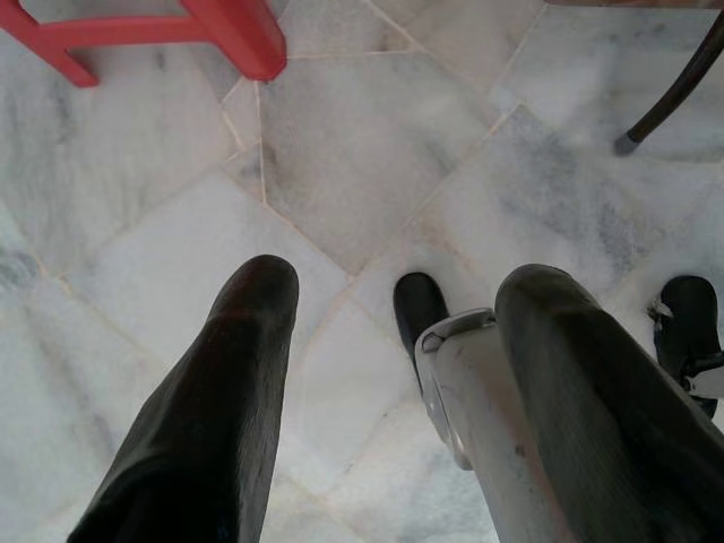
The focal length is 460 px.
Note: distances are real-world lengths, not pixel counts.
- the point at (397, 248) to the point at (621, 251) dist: 0.307 m
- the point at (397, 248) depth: 0.657 m
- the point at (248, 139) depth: 0.676 m
